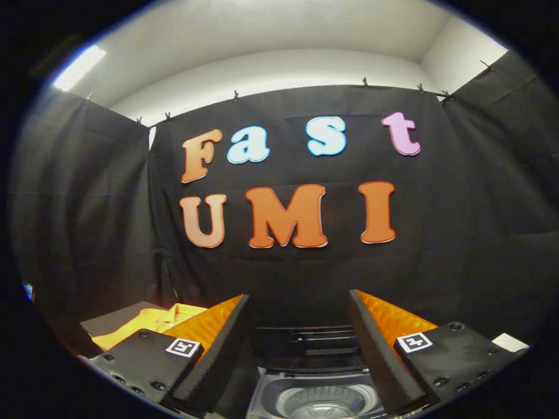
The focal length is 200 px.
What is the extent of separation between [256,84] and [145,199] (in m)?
1.117

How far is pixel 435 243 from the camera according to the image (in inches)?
28.65

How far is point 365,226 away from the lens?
82.5cm

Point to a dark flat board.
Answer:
(115,321)

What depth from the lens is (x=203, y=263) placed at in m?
1.003

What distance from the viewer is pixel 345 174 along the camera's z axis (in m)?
0.862

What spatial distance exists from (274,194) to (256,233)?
0.744 ft

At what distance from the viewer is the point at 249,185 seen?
0.958 m

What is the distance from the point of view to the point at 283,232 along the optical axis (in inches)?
35.60

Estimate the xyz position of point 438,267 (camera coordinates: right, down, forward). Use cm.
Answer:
(78.6, 33.7, 70.8)

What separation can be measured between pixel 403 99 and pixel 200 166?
126.8 cm

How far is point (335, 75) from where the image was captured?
0.990 metres

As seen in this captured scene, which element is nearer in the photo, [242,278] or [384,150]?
[384,150]

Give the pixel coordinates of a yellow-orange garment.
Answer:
[150, 323]

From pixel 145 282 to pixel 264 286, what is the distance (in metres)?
0.728

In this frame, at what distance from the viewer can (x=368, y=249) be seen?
32.09 inches

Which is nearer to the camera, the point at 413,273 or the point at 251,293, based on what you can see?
the point at 413,273

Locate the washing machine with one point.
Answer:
(311,399)

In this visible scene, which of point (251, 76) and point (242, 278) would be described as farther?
point (251, 76)

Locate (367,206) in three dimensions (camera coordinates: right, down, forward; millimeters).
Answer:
(393, -15, 829)
